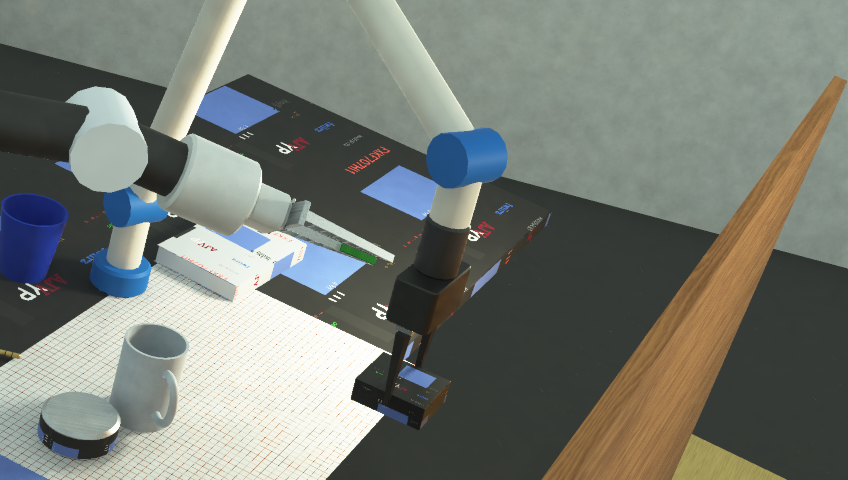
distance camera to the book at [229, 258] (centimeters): 211
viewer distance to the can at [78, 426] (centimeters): 168
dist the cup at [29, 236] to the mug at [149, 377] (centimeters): 31
